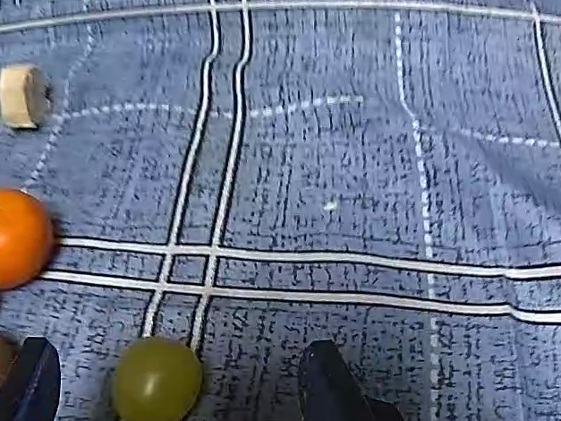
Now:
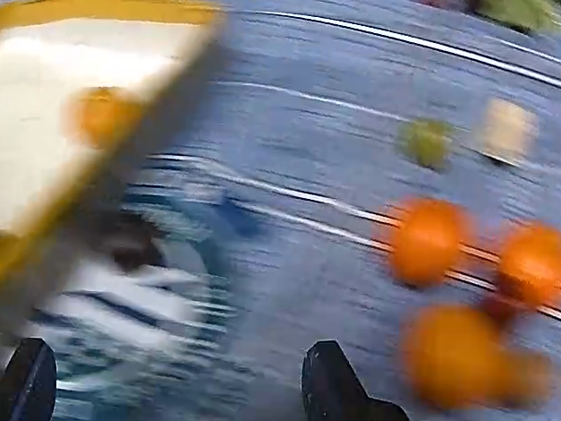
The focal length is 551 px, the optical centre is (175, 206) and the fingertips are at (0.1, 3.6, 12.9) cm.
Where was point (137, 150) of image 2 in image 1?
out of view
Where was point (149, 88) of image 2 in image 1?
out of view
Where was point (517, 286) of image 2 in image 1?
out of view
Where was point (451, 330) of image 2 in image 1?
out of view
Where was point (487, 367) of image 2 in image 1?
out of view
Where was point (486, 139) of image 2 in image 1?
[3, 111]
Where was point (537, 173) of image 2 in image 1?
[64, 123]
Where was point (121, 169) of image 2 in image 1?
out of view
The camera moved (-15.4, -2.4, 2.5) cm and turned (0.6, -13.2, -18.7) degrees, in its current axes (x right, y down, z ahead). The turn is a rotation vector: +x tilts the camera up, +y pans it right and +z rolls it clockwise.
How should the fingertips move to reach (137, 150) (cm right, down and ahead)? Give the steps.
Same point in image 1: out of view, so can't triangulate
Depth ≈ 24.4 cm
Right of the camera = (x - centre x) × depth / focal length = (137 - 175) × 24.4 / 551 = -1.7 cm
Down from the camera = (y - centre y) × depth / focal length = (150 - 206) × 24.4 / 551 = -2.5 cm
Offset = (right, down, depth) - fingertips = (-1.7, -2.5, 24.4) - (0.1, 3.6, 12.9) = (-1.8, -6.1, 11.5) cm
Would the fingertips close on that exact spot? no
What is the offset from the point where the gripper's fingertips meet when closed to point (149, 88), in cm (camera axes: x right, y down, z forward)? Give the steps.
Same point in image 1: out of view, so can't triangulate
Depth ≈ 23.9 cm
Right of the camera = (x - centre x) × depth / focal length = (149 - 175) × 23.9 / 551 = -1.1 cm
Down from the camera = (y - centre y) × depth / focal length = (88 - 206) × 23.9 / 551 = -5.1 cm
Offset = (right, down, depth) - fingertips = (-1.1, -5.1, 23.9) - (0.1, 3.6, 12.9) = (-1.2, -8.7, 11.0) cm
Would the fingertips close on that exact spot? no
